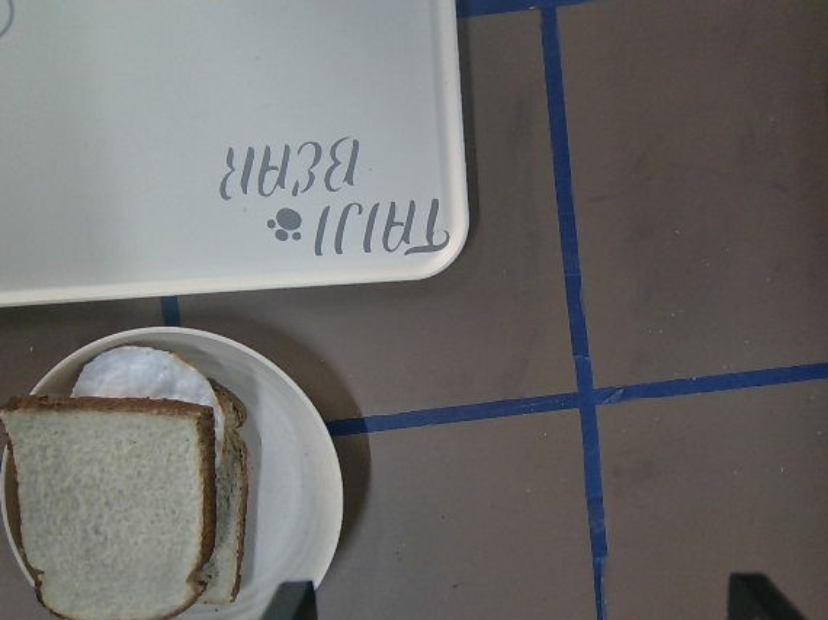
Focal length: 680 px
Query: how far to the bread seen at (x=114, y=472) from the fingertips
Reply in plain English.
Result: Distance from the fingertips to the bread seen at (x=114, y=472): 299 millimetres.
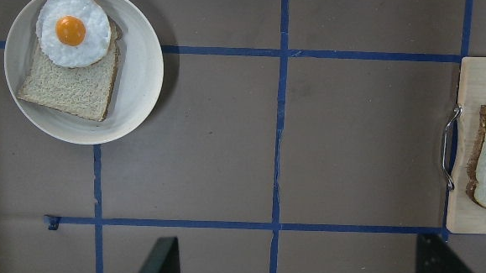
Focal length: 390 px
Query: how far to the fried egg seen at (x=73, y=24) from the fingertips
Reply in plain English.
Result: Distance from the fingertips to the fried egg seen at (x=73, y=24): 424 millimetres.
